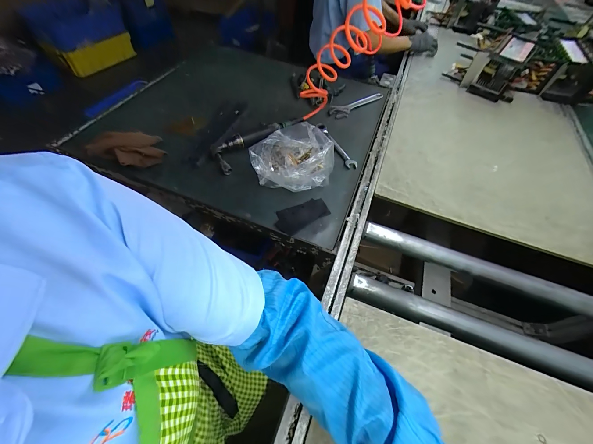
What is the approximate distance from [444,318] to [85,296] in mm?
568

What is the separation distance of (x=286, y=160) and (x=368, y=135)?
0.985 ft

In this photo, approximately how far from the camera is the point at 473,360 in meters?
0.446

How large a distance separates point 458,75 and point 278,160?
926 mm

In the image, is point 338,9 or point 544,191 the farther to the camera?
point 338,9

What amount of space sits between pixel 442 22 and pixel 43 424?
1.919 meters

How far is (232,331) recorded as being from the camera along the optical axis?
249 mm

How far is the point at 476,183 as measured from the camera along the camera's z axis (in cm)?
71.6

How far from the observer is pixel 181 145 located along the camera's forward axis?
675mm

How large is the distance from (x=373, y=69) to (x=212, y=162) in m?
0.715

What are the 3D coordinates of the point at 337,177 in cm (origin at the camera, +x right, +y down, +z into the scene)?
(10.7, -11.7, 65.8)

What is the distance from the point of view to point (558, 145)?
31.69 inches

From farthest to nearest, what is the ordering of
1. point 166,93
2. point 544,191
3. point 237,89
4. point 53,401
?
point 237,89 → point 166,93 → point 544,191 → point 53,401

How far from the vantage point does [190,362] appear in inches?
9.94

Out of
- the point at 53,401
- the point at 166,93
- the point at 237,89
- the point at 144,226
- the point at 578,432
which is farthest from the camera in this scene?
the point at 237,89

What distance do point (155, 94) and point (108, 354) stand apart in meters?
0.847

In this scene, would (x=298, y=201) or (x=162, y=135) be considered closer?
(x=298, y=201)

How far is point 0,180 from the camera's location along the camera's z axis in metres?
0.143

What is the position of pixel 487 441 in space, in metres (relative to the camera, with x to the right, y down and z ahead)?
(0.287, 0.331, 0.380)

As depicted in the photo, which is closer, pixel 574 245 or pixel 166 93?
pixel 574 245

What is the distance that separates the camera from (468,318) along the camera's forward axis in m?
0.509

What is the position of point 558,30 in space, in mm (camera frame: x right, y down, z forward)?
(1077, -788, 1039)

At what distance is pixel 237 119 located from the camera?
77.6 cm
